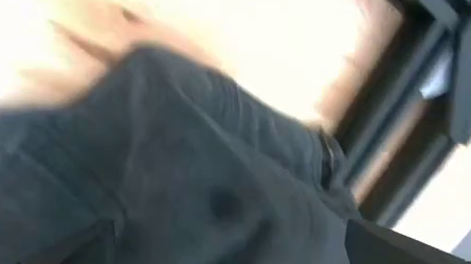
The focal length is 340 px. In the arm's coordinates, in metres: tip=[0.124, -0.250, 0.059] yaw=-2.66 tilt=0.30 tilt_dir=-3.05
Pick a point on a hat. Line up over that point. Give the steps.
Hat: at (185, 184)
Going straight down, the gripper lands at: (187, 155)
Error right in the picture ≈ -0.002 m
Error up in the picture ≈ -0.015 m
Picture right, in the arm's axes = (cos(yaw), sin(yaw)) = (cos(-2.66), sin(-2.66)) = (-0.886, -0.463)
Picture up, in the arm's axes = (-sin(yaw), cos(yaw)) = (0.463, -0.886)
Move = error right × picture right + error up × picture up = -0.002 × (-0.886, -0.463) + (-0.015) × (0.463, -0.886) = (-0.005, 0.014) m
Target = tip + move = (0.124, -0.250) + (-0.005, 0.014) = (0.119, -0.236) m
Distance to move = √((-0.005)² + 0.014²) = 0.015 m
Lined up before moving (within 0.02 m)? 0.015 < 0.02, so yes
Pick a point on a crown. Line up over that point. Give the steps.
Crown: at (228, 231)
Going straight down, the gripper lands at: (187, 155)
Error right in the picture ≈ 0.018 m
Error up in the picture ≈ -0.042 m
Picture right, in the arm's axes = (cos(yaw), sin(yaw)) = (cos(-2.66), sin(-2.66)) = (-0.886, -0.463)
Picture up, in the arm's axes = (-sin(yaw), cos(yaw)) = (0.463, -0.886)
Move = error right × picture right + error up × picture up = 0.018 × (-0.886, -0.463) + (-0.042) × (0.463, -0.886) = (-0.035, 0.029) m
Target = tip + move = (0.124, -0.250) + (-0.035, 0.029) = (0.089, -0.221) m
Distance to move = √((-0.035)² + 0.029²) = 0.045 m
Lined up before moving (within 0.02 m)? 0.045 ≥ 0.02, so no
